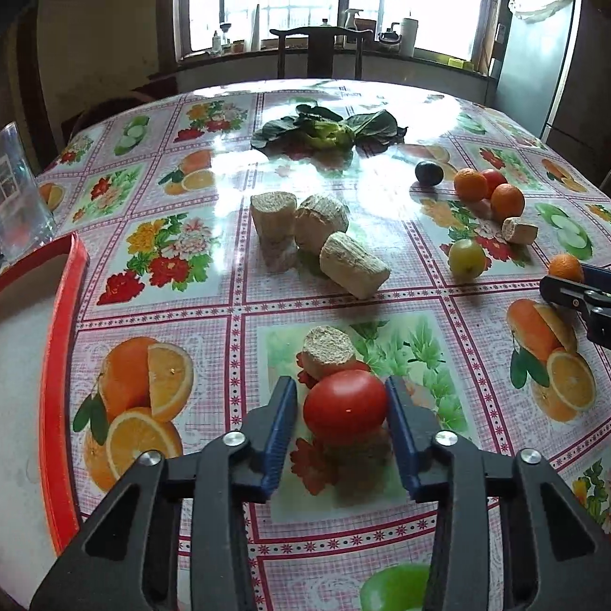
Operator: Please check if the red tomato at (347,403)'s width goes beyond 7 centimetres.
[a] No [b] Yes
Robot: [a]
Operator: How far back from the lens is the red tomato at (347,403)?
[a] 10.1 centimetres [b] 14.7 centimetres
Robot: [a]
